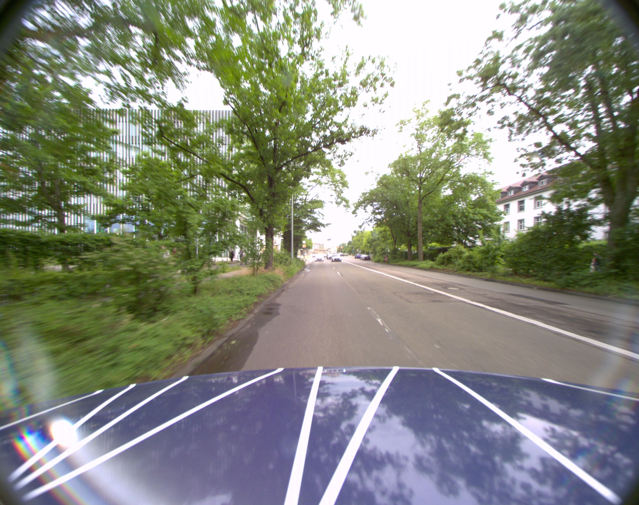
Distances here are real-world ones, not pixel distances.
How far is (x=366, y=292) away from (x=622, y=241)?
33.7ft

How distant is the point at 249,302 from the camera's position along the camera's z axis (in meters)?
6.51

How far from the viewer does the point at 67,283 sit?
21.0 ft

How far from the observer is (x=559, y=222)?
10981mm

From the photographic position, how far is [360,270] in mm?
19588

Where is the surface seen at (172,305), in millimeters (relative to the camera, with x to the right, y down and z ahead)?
(-3092, 1059, 4680)

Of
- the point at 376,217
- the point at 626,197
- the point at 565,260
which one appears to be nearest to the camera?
the point at 626,197

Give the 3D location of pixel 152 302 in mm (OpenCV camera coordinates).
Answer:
(-3363, 945, 4481)

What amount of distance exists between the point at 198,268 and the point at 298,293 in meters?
4.63

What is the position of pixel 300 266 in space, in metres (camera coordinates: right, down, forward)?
(-2.00, 1.17, 22.23)

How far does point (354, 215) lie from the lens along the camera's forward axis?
37.0m

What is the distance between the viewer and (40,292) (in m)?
5.93

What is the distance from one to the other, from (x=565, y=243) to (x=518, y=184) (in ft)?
151

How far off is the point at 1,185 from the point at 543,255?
1720 centimetres

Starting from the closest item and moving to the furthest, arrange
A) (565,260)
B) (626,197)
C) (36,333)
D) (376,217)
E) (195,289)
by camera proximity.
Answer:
1. (36,333)
2. (195,289)
3. (626,197)
4. (565,260)
5. (376,217)

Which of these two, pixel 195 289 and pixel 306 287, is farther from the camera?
pixel 306 287

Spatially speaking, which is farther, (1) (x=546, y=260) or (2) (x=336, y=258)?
(2) (x=336, y=258)

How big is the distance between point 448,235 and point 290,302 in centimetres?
3771

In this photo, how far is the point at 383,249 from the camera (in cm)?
4263

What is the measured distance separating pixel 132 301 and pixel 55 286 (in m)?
4.83

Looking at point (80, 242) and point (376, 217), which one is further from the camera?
point (376, 217)

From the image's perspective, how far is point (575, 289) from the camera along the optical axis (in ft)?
30.8

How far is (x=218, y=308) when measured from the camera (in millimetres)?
5185
